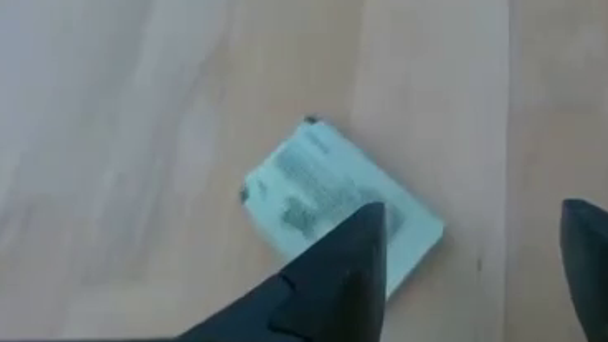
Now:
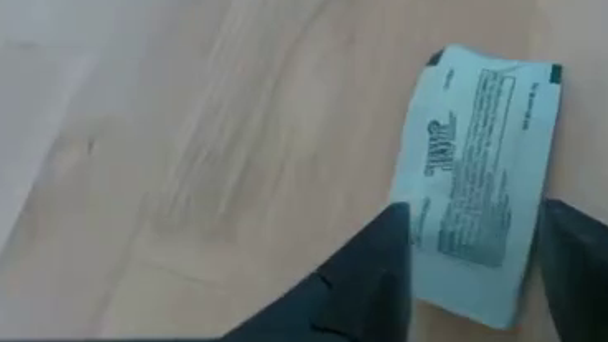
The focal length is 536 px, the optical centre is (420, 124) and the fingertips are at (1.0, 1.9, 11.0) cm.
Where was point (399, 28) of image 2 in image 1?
[258, 90]
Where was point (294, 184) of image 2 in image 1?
[190, 222]
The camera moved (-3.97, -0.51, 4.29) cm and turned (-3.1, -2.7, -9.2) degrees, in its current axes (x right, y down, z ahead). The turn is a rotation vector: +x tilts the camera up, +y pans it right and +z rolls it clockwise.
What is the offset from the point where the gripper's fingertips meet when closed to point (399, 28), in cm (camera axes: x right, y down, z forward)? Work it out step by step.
Match in image 1: (258, 90)
Lens distortion: small
Corrected for the turn = (258, 90) rotated by (3.1, 2.7, 9.2) degrees = (294, 38)
Parallax in x = 294 − 399 = -105 px
Pixels from centre = 294 − 420 = -126 px
Depth = (focal length × move right − pixels from centre × move ahead) / parallax = (536 × (-3.97) − (-126) × 4.29) / (-105) = (-2127.92 − (-540.54)) / (-105) = -1587.38 / (-105) = 15.1 cm
Right of the camera = (x − centre x) × depth / focal length = (399 − 420) × 15.1 / 536 = -0.6 cm
Down from the camera = (y − centre y) × depth / focal length = (28 − 124) × 15.1 / 536 = -2.7 cm
Offset = (right, down, depth) − fingertips = (-0.6, -2.7, 15.1) − (1.0, 1.9, 11.0) = (-1.6, -4.6, 4.1) cm
Between the fingers? no
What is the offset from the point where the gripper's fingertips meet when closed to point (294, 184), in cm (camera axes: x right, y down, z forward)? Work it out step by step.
Match in image 1: (190, 222)
Lens distortion: small
Corrected for the turn = (190, 222) rotated by (3.1, 2.7, 9.2) degrees = (211, 156)
Parallax in x = 211 − 294 = -83 px
Pixels from centre = 211 − 420 = -209 px
Depth = (focal length × move right − pixels from centre × move ahead) / parallax = (536 × (-3.97) − (-209) × 4.29) / (-83) = (-2127.92 − (-896.61)) / (-83) = -1231.31 / (-83) = 14.8 cm
Right of the camera = (x − centre x) × depth / focal length = (294 − 420) × 14.8 / 536 = -3.5 cm
Down from the camera = (y − centre y) × depth / focal length = (184 − 124) × 14.8 / 536 = 1.7 cm
Offset = (right, down, depth) − fingertips = (-3.5, 1.7, 14.8) − (1.0, 1.9, 11.0) = (-4.5, -0.2, 3.8) cm
Between the fingers? no
